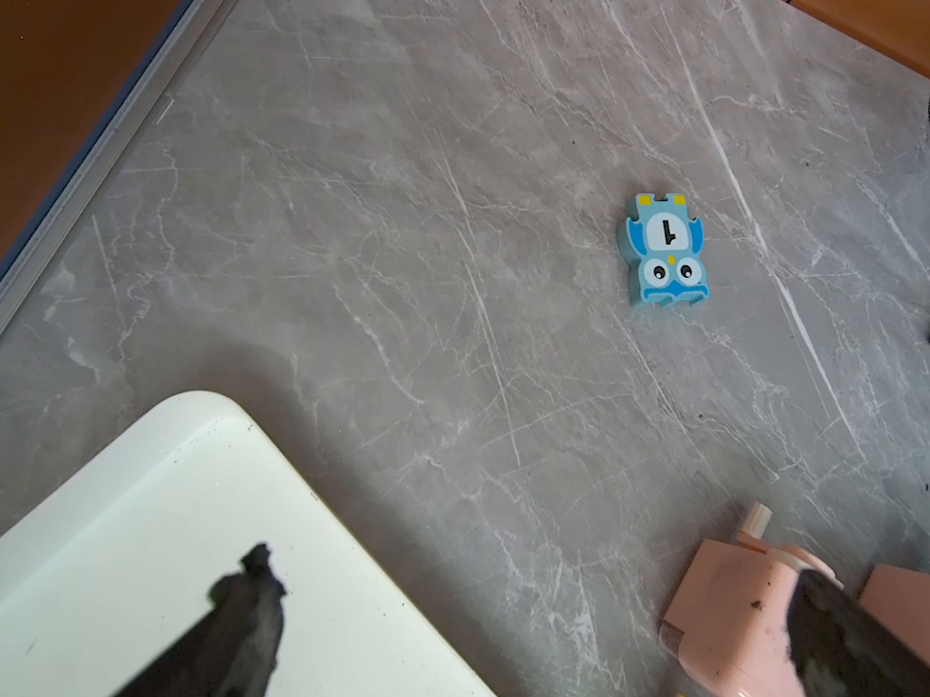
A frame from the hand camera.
Would the gripper have to move left or right to meet the blue owl block?
[a] left
[b] right

[b]

Tell me whether the jaws would still fall short of the blue owl block once pushed 400 mm along their axis.
[a] No
[b] Yes

[a]

